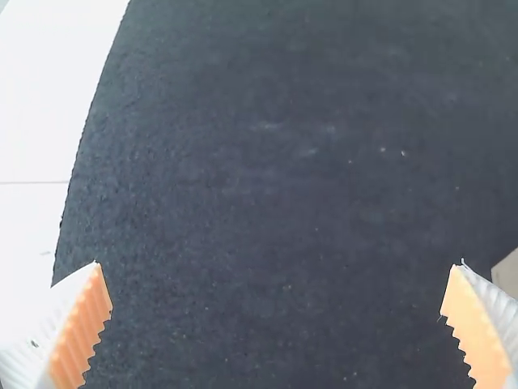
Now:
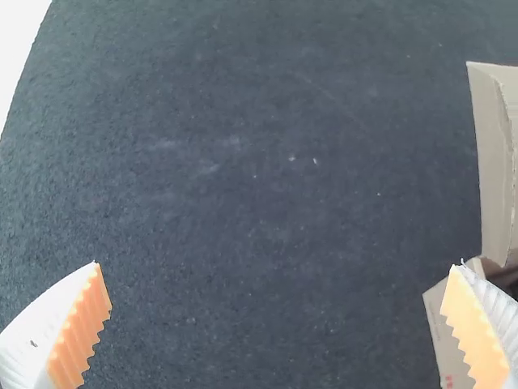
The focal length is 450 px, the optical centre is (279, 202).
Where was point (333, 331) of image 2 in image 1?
[416, 306]
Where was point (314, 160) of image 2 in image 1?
[402, 153]
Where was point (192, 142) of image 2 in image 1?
[292, 125]
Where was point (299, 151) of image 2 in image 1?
[389, 143]
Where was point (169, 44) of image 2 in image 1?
[265, 34]
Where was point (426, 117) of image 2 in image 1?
[498, 121]
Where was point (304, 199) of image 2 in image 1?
[395, 186]
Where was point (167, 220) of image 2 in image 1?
[269, 195]
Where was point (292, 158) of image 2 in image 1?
[383, 149]
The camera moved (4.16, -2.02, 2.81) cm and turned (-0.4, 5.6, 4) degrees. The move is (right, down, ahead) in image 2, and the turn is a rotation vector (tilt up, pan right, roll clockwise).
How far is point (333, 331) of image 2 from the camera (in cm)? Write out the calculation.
In image 1: (416, 306)
Lens distortion: too large to triangulate
Depth: about 31.5 cm
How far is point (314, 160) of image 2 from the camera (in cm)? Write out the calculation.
In image 1: (402, 153)
Lens distortion: too large to triangulate
Depth: about 38.0 cm
